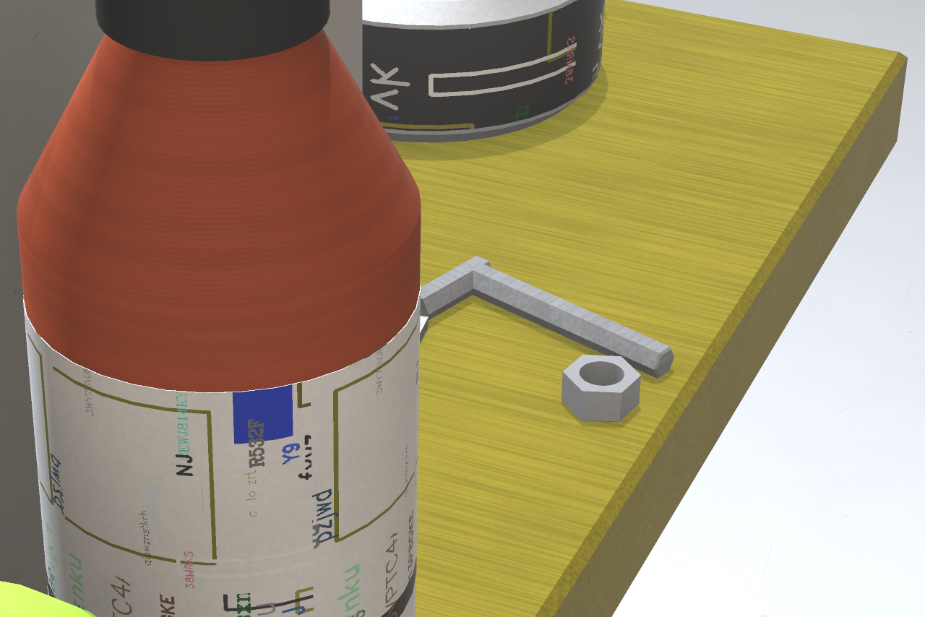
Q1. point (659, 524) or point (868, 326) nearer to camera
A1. point (659, 524)

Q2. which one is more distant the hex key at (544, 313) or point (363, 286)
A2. hex key at (544, 313)

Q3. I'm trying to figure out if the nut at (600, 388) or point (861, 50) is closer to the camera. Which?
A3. nut at (600, 388)

